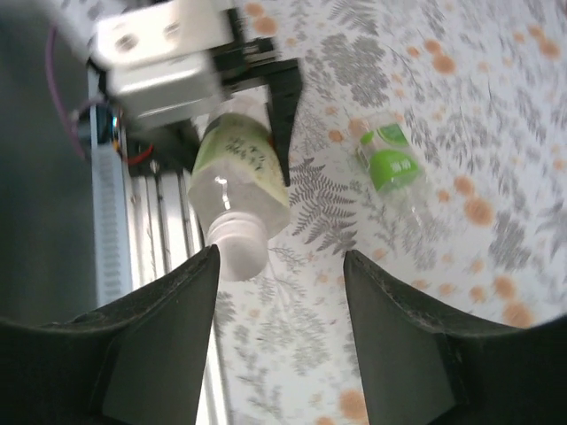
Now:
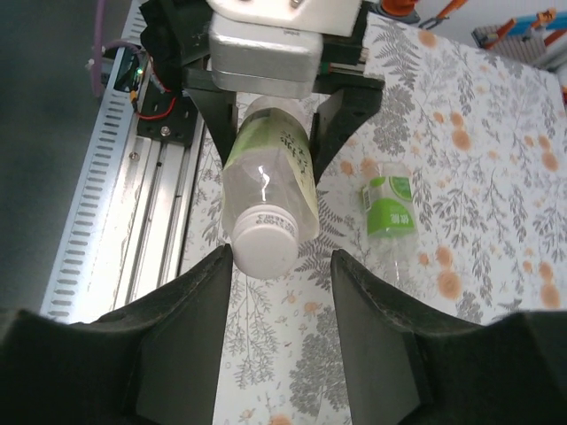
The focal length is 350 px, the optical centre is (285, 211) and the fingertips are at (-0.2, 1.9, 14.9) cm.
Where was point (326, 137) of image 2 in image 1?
[275, 124]
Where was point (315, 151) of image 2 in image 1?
[273, 140]
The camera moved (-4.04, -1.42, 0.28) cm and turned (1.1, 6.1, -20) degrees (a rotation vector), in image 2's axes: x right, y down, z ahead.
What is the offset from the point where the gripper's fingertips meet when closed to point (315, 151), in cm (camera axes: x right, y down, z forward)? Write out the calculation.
Same point in image 1: (273, 140)
Lens distortion: small
With the camera's turn undone = (273, 140) rotated by (-1.1, -6.1, 20) degrees = (260, 140)
Disparity in x = 260 - 315 = -55 px
Pixels from centre = 260 - 285 = -25 px
Depth = (focal length * move right - pixels from centre * move ahead) / disparity = (350 * (-4.04) - (-25) * 0.28) / (-55) = (-1414 - (-7)) / (-55) = -1407 / (-55) = 25.6 cm
Right of the camera = (x - centre x) * depth / focal length = (315 - 285) * 25.6 / 350 = 2.2 cm
Down from the camera = (y - centre y) * depth / focal length = (151 - 211) * 25.6 / 350 = -4.4 cm
Offset = (right, down, depth) - fingertips = (2.2, -4.4, 25.6) - (-0.2, 1.9, 14.9) = (2.4, -6.3, 10.7) cm
Between the fingers? no
